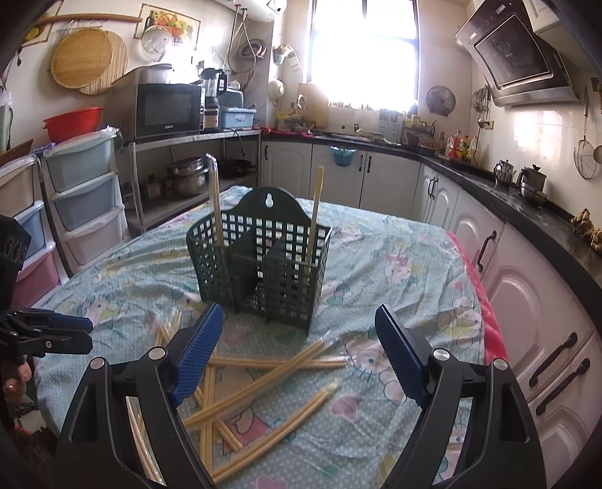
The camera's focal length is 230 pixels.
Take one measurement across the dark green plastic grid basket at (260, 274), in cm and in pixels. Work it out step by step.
Real size ≈ 17.6 cm
Opposite edges: (239, 310), (278, 188)
Size in the image = √((278 - 239)² + (310 - 188)²) = 128 px
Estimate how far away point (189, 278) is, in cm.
36.9
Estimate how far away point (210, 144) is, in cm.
166.9
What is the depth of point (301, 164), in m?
1.72
